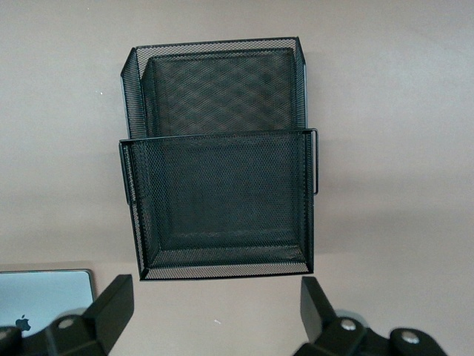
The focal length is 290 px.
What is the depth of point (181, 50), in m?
0.451
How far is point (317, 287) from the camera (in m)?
0.135
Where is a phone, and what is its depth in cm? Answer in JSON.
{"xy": [35, 297], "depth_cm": 57.5}
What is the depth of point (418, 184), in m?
0.524
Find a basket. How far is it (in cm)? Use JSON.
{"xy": [221, 202], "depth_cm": 52.9}
